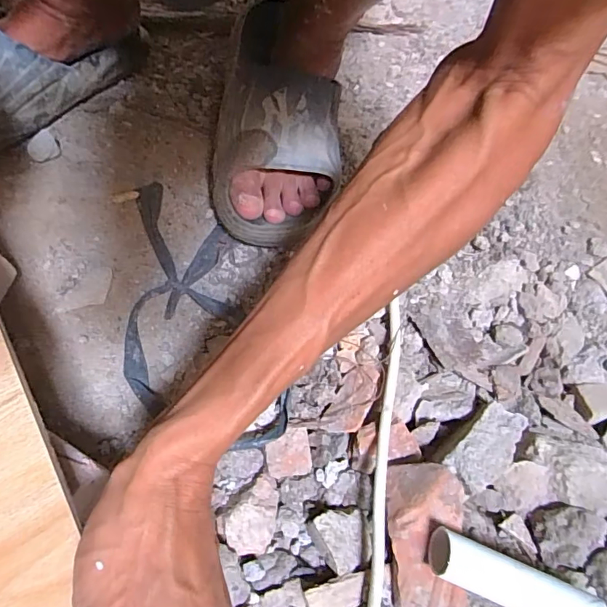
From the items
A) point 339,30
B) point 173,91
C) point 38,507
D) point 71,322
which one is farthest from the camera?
point 173,91

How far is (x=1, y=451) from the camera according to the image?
229mm

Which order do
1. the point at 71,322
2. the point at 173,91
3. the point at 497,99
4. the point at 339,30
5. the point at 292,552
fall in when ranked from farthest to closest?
1. the point at 173,91
2. the point at 339,30
3. the point at 71,322
4. the point at 292,552
5. the point at 497,99

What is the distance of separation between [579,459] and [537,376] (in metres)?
0.080

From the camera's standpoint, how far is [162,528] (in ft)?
0.629

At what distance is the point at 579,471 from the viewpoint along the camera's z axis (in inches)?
14.65

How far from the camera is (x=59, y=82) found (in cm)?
47.3

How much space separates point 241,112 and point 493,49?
25.7 centimetres

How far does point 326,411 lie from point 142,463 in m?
0.211

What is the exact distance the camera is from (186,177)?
1.574 feet

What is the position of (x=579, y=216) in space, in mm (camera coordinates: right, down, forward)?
(296, -91, 543)

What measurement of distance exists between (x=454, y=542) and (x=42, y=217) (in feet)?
1.429

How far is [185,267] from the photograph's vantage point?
0.427m

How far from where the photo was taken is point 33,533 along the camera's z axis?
21.0cm

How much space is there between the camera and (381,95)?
0.592m

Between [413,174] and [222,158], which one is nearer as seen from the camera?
[413,174]

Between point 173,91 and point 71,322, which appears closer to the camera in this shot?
point 71,322

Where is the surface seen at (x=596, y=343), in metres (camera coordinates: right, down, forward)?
(0.279, 0.041, 0.469)

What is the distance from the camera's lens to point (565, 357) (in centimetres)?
44.7

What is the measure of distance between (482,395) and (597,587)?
159 millimetres

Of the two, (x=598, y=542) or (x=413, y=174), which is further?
(x=598, y=542)

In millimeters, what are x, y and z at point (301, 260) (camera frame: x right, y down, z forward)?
(-2, -22, 255)

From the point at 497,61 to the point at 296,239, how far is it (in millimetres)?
234
